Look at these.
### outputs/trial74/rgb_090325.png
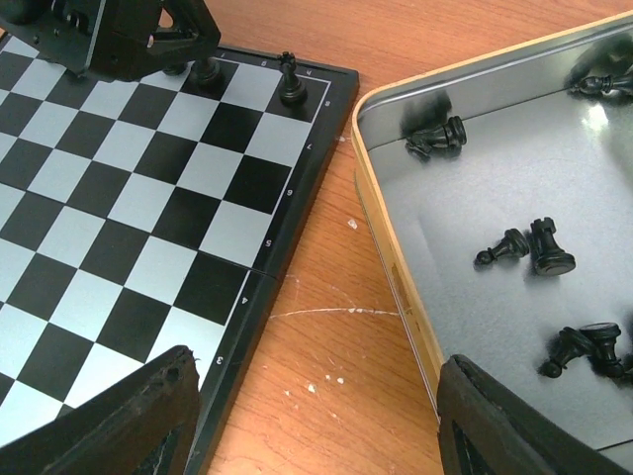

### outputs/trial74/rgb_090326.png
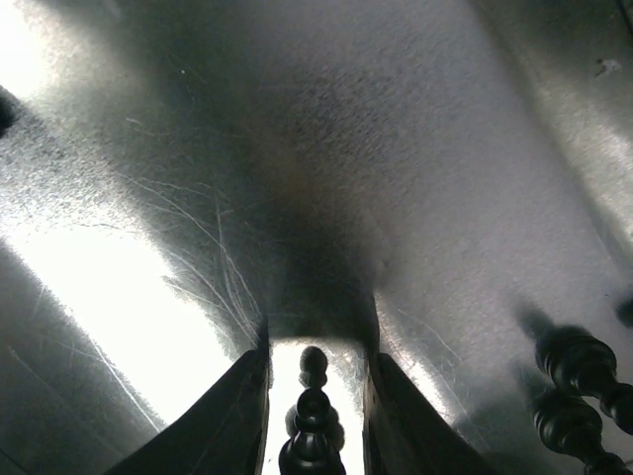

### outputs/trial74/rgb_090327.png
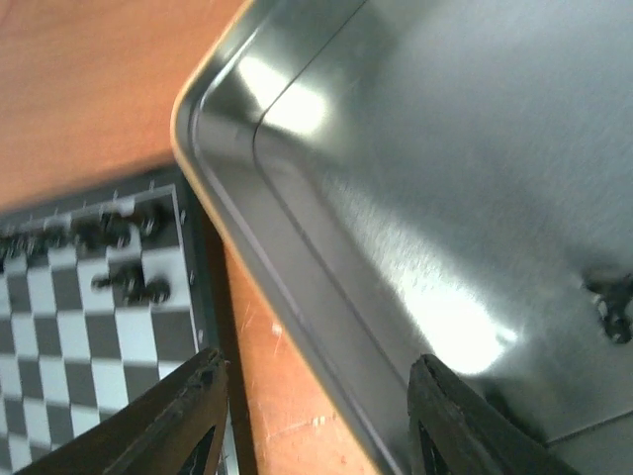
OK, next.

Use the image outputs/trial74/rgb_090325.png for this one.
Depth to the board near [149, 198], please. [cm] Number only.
23
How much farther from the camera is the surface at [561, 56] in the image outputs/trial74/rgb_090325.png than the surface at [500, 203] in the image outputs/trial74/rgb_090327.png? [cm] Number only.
5
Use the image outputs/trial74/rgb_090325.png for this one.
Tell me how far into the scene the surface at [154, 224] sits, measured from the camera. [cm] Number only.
22
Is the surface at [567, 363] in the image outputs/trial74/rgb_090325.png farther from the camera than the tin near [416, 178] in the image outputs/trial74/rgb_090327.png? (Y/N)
Y.
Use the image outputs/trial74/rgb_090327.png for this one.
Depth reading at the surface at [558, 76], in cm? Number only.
13
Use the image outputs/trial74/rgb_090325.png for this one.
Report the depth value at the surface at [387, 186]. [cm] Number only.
23
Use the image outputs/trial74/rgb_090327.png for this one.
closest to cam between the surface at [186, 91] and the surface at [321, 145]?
surface at [186, 91]
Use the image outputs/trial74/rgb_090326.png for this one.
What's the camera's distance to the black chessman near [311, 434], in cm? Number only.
9
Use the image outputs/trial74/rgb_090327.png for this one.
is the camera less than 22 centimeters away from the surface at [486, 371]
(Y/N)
Y.
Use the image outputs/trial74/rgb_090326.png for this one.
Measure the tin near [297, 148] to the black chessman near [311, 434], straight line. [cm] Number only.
7
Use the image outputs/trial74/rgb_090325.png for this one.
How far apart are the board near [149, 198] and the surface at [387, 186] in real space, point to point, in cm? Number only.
14
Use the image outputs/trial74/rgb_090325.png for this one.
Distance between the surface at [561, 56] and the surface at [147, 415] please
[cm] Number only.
24
